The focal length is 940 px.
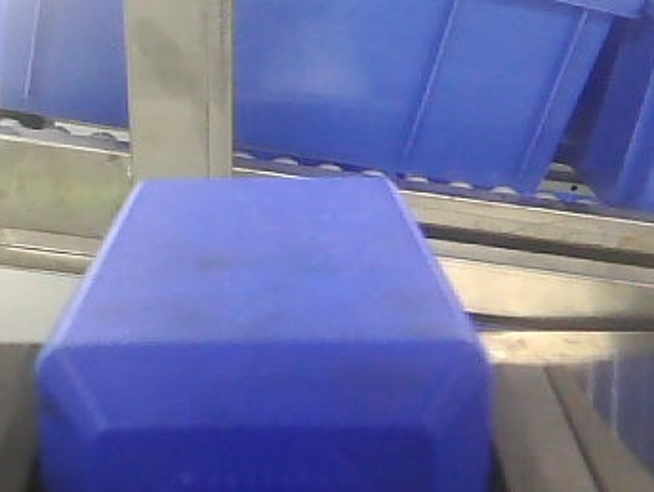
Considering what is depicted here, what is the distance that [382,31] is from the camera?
26.71 inches

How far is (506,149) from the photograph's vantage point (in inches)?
29.34

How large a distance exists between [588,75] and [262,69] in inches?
9.57

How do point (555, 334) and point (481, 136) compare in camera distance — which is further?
point (481, 136)

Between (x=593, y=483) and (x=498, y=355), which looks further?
(x=498, y=355)

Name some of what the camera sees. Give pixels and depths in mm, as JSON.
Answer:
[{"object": "similar blue block", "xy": [264, 410], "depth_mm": 81}]

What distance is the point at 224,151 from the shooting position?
0.56 metres

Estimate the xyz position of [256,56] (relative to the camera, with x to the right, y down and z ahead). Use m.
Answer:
(-0.051, -0.138, 0.675)

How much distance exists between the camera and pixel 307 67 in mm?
685

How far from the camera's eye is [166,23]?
523mm

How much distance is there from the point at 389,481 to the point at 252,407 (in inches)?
0.53

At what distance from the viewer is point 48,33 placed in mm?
614

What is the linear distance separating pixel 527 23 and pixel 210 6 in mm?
274

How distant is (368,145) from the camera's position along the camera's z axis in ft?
2.38

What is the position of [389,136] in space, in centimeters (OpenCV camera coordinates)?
(4.8, -8.4, 72.4)

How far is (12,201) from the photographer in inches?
24.21

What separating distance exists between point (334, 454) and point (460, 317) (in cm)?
1.9

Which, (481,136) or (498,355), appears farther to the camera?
(481,136)
